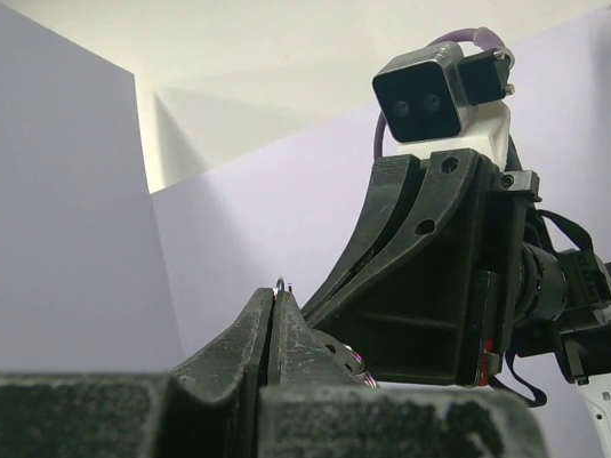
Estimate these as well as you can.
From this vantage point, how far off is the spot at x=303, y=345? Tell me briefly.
Roughly 9.6 centimetres from the viewpoint.
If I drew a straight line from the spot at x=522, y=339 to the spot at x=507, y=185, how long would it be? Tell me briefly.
Estimated: 16.8 centimetres.
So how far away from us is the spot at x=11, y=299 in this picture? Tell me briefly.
69.7 centimetres from the camera.
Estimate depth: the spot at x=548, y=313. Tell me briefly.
The depth is 26.7 centimetres.
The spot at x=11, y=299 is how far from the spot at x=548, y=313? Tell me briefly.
Around 75.5 centimetres.
